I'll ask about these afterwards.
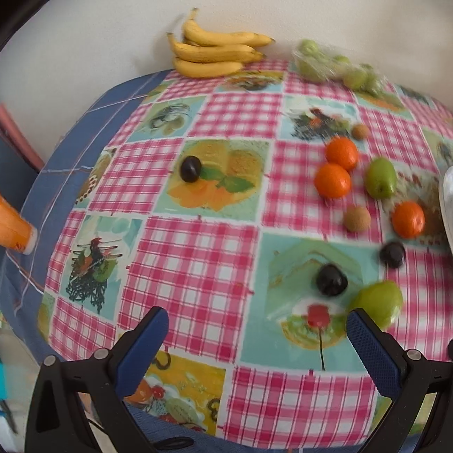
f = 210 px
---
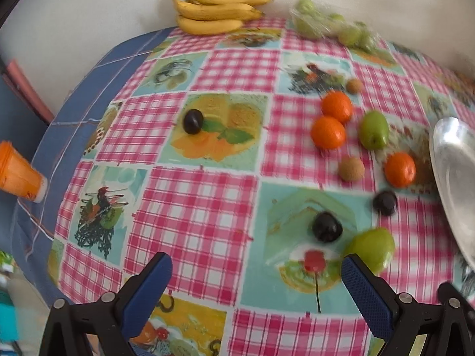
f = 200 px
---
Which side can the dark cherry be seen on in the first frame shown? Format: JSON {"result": "right"}
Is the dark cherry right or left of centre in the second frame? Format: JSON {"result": "right"}
